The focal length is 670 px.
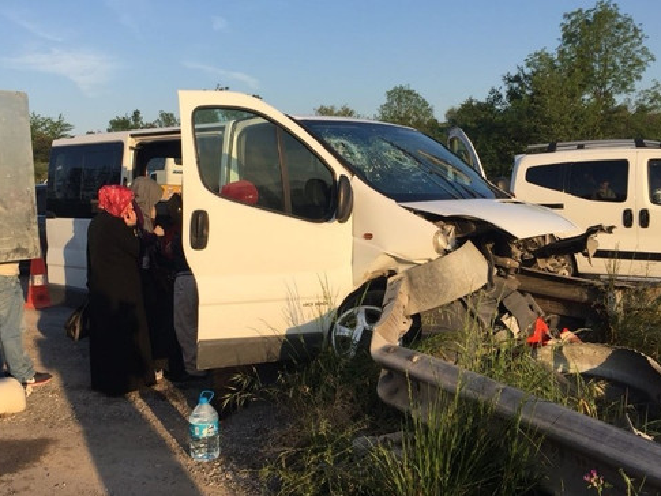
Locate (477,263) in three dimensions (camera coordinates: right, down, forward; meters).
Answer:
(1.02, 0.11, 4.72)

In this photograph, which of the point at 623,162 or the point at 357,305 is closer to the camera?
the point at 357,305

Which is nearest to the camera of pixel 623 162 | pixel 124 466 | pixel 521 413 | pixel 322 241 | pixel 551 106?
pixel 521 413

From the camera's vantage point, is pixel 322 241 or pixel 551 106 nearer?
pixel 322 241

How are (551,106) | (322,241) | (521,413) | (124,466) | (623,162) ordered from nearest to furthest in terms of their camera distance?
(521,413) → (124,466) → (322,241) → (623,162) → (551,106)

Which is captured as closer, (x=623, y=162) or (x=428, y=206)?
(x=428, y=206)

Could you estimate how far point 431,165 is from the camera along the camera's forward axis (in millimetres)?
5824

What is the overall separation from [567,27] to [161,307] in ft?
82.2

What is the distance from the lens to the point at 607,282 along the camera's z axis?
520cm

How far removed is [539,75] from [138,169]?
66.9 feet

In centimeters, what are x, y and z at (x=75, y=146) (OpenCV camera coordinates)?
(-324, -129, 849)

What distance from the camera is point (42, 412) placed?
515 centimetres

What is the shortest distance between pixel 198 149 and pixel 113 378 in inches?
80.9

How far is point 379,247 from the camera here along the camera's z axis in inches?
192

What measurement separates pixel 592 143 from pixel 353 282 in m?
6.17

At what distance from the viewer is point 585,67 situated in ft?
84.3

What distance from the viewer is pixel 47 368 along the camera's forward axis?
6389mm

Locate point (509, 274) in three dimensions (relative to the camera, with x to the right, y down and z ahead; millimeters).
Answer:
(1361, 203, 5179)

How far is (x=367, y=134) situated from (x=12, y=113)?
2879mm

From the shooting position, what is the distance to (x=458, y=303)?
476cm

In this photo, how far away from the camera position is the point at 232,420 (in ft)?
15.9

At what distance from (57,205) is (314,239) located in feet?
16.1

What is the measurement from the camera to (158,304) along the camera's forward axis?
19.1 ft
